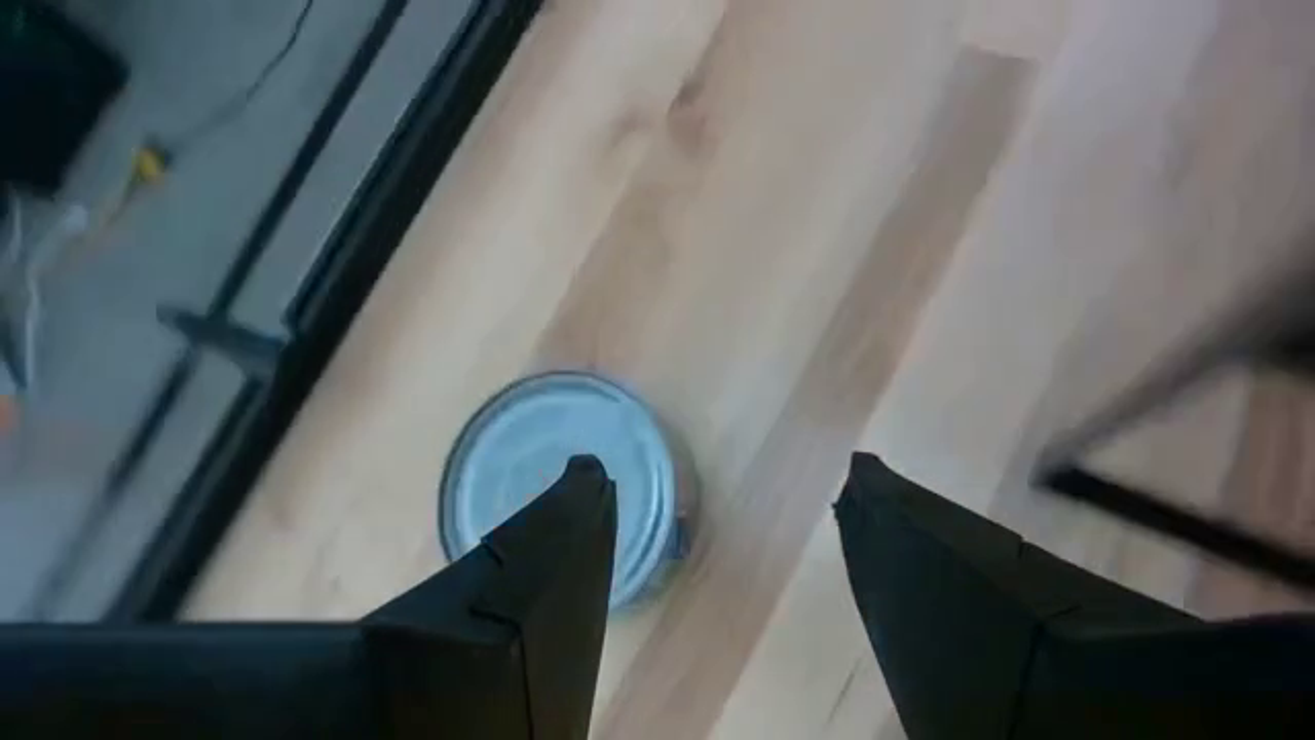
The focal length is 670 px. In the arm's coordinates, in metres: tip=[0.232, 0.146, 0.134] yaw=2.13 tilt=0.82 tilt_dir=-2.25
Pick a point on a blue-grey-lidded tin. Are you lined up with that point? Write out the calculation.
Blue-grey-lidded tin: at (564, 414)
Spot straight below the gripper: (823, 580)
Gap right in the image ~ -0.085 m
Gap up in the image ~ 0.059 m
Image right, in the arm's axes = (cos(yaw), sin(yaw)) = (cos(2.13), sin(2.13)) = (-0.531, 0.848)
Image up, in the arm's axes = (-sin(yaw), cos(yaw)) = (-0.848, -0.531)
Move = gap right * image right + gap up * image up = -0.085 * (-0.531, 0.848) + 0.059 * (-0.848, -0.531) = (-0.005, -0.103) m
Target = tip + move = (0.232, 0.146) + (-0.005, -0.103) = (0.227, 0.043) m
Distance to move = sqrt((-0.005)**2 + (-0.103)**2) = 0.103 m
Lined up (within 0.02 m)? 0.103 >= 0.02, so no
